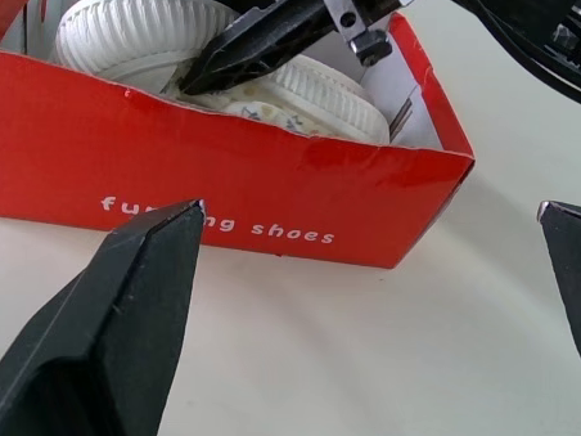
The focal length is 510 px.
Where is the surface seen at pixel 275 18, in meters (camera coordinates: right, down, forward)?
(-0.005, -0.074, 0.185)

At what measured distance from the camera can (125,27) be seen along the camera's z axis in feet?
0.613

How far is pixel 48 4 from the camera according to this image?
0.234 metres

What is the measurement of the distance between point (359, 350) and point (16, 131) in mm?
150

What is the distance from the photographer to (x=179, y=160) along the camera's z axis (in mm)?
181

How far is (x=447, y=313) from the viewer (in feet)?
0.800

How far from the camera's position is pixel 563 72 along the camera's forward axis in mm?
198

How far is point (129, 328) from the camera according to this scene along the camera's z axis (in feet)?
0.230

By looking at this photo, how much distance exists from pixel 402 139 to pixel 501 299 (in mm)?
101

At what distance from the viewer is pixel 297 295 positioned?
22.0cm

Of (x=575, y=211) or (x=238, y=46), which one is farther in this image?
(x=238, y=46)

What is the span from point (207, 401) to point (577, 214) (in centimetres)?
13.6

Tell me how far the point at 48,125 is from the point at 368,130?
0.133 metres

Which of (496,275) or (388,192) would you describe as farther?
(496,275)

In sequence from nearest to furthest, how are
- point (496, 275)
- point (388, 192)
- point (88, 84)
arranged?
point (88, 84) → point (388, 192) → point (496, 275)

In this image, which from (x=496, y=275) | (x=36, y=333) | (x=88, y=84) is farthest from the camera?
(x=496, y=275)

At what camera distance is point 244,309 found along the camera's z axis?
0.677 feet

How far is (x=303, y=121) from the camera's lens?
0.732ft

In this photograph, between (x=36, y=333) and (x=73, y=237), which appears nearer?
(x=36, y=333)

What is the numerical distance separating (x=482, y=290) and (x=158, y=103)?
0.190m

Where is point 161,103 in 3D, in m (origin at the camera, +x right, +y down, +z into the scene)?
(-0.041, -0.037, 0.163)

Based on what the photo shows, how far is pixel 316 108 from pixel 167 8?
2.94 inches

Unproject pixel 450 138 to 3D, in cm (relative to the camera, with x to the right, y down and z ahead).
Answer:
(6.9, -3.5, 21.3)
